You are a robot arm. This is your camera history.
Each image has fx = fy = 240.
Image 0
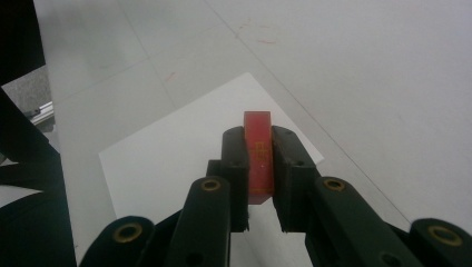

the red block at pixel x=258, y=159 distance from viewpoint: 9.2 centimetres
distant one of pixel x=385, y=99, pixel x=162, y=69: pixel x=162, y=69
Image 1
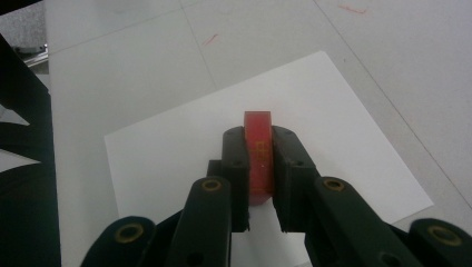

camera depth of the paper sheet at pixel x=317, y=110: 14.2 centimetres
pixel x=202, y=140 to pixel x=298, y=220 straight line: 7.9 centimetres
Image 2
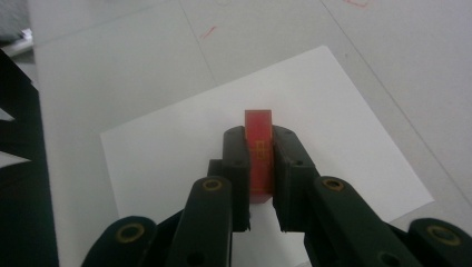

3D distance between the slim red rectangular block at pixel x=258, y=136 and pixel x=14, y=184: 18.3 centimetres
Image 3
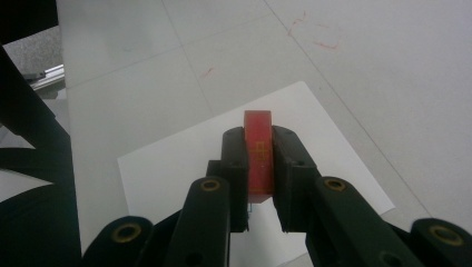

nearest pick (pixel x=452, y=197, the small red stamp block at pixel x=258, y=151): the small red stamp block at pixel x=258, y=151
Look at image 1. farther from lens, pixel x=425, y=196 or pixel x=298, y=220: pixel x=425, y=196
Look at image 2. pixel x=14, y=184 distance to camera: 16.9 centimetres
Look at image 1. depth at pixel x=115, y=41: 17.8 centimetres
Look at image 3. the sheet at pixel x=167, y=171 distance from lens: 16.5 centimetres
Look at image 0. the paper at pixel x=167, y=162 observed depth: 19.1 centimetres
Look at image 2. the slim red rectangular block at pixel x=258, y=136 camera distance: 9.7 centimetres
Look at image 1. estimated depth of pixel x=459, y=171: 12.3 centimetres
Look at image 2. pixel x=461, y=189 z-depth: 12.1 centimetres
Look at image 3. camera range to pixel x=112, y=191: 16.2 centimetres
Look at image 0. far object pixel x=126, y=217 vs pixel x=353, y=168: pixel x=353, y=168
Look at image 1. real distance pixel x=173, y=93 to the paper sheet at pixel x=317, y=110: 9.1 centimetres
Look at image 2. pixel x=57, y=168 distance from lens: 13.6 centimetres
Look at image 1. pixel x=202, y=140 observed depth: 14.2 centimetres
